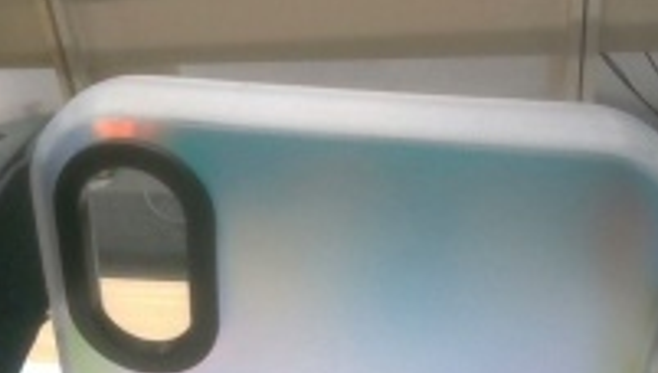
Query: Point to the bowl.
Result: not in view
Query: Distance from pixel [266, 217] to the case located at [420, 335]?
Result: 2.1 centimetres
